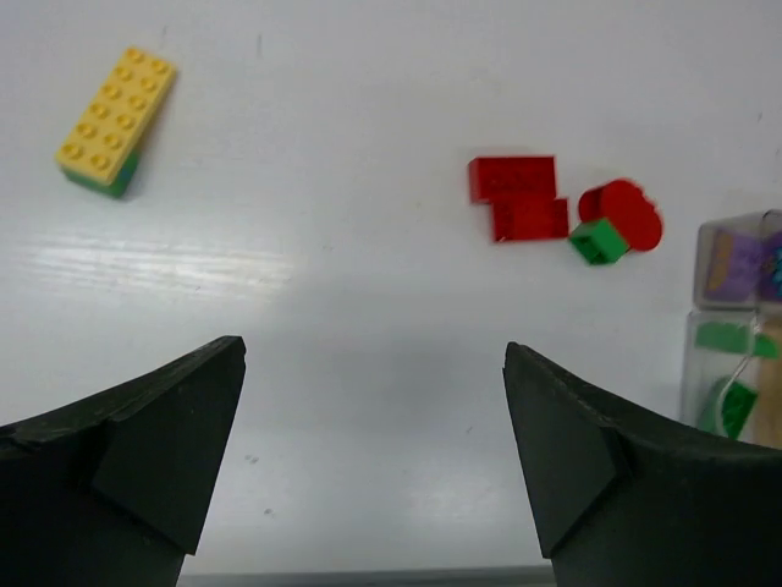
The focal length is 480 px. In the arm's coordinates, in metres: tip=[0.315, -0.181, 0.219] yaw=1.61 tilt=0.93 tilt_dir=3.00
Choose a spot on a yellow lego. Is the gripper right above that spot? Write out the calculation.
Yellow lego: at (102, 141)
Where the gripper would land: (317, 329)
Offset right in the image ≈ -0.136 m
Offset up in the image ≈ 0.115 m
Image right, in the arm's axes = (cos(yaw), sin(yaw)) = (cos(1.61), sin(1.61)) = (-0.039, 0.999)
Image up, in the arm's axes = (-sin(yaw), cos(yaw)) = (-0.999, -0.039)
Move = offset right × image right + offset up × image up = -0.136 × (-0.039, 0.999) + 0.115 × (-0.999, -0.039) = (-0.110, -0.140) m
New position = tip + move = (0.315, -0.181) + (-0.110, -0.140) = (0.205, -0.321) m
Length of the move = √((-0.110)² + (-0.140)²) = 0.178 m
Lined up (within 0.02 m)? 0.178 ≥ 0.02, so no
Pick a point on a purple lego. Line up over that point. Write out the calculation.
Purple lego: at (734, 268)
Where the gripper would land: (317, 329)
Offset right in the image ≈ 0.341 m
Offset up in the image ≈ 0.051 m
Image right, in the arm's axes = (cos(yaw), sin(yaw)) = (cos(1.61), sin(1.61)) = (-0.039, 0.999)
Image up, in the arm's axes = (-sin(yaw), cos(yaw)) = (-0.999, -0.039)
Move = offset right × image right + offset up × image up = 0.341 × (-0.039, 0.999) + 0.051 × (-0.999, -0.039) = (-0.064, 0.339) m
New position = tip + move = (0.315, -0.181) + (-0.064, 0.339) = (0.251, 0.158) m
Length of the move = √((-0.064)² + 0.339²) = 0.345 m
Lined up before the move (within 0.02 m)? 0.345 ≥ 0.02, so no
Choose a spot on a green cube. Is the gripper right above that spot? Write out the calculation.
Green cube: at (599, 243)
Where the gripper would land: (317, 329)
Offset right in the image ≈ 0.208 m
Offset up in the image ≈ 0.065 m
Image right, in the arm's axes = (cos(yaw), sin(yaw)) = (cos(1.61), sin(1.61)) = (-0.039, 0.999)
Image up, in the arm's axes = (-sin(yaw), cos(yaw)) = (-0.999, -0.039)
Move = offset right × image right + offset up × image up = 0.208 × (-0.039, 0.999) + 0.065 × (-0.999, -0.039) = (-0.073, 0.205) m
New position = tip + move = (0.315, -0.181) + (-0.073, 0.205) = (0.242, 0.024) m
Length of the move = √((-0.073)² + 0.205²) = 0.218 m
Lined up (within 0.02 m)? 0.218 ≥ 0.02, so no
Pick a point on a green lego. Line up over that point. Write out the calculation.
Green lego: at (115, 188)
Where the gripper would land: (317, 329)
Offset right in the image ≈ -0.132 m
Offset up in the image ≈ 0.090 m
Image right, in the arm's axes = (cos(yaw), sin(yaw)) = (cos(1.61), sin(1.61)) = (-0.039, 0.999)
Image up, in the arm's axes = (-sin(yaw), cos(yaw)) = (-0.999, -0.039)
Move = offset right × image right + offset up × image up = -0.132 × (-0.039, 0.999) + 0.090 × (-0.999, -0.039) = (-0.085, -0.135) m
New position = tip + move = (0.315, -0.181) + (-0.085, -0.135) = (0.230, -0.316) m
Length of the move = √((-0.085)² + (-0.135)²) = 0.160 m
Lined up before the move (within 0.02 m)? 0.160 ≥ 0.02, so no
